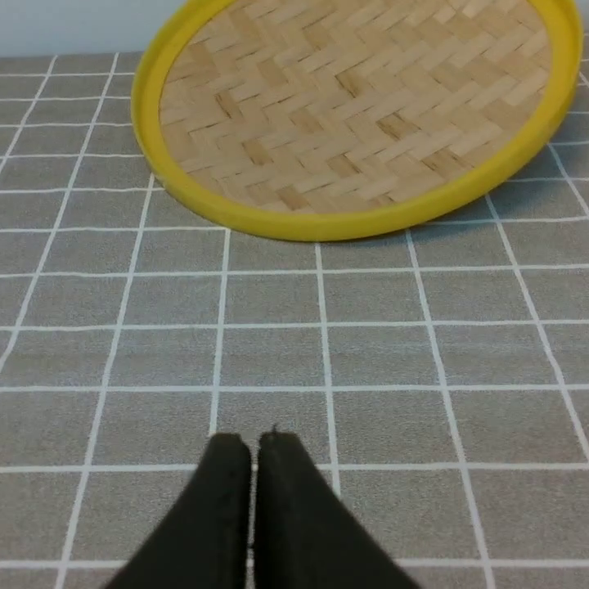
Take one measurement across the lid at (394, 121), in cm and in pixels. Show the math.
Real size ≈ 23.6 cm
Edge pixels: (132, 121), (561, 121)
Size in pixels = 561 - 132 = 429 px
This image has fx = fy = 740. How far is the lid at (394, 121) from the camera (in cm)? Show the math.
Distance from the camera = focal length · real size / size in pixels = 740 · 23.6 / 429 = 40.7 cm
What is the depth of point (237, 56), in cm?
46.8
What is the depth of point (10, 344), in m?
0.333
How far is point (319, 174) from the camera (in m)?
0.408
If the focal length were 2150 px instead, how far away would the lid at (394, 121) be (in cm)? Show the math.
Distance from the camera = focal length · real size / size in pixels = 2150 · 23.6 / 429 = 118.3 cm
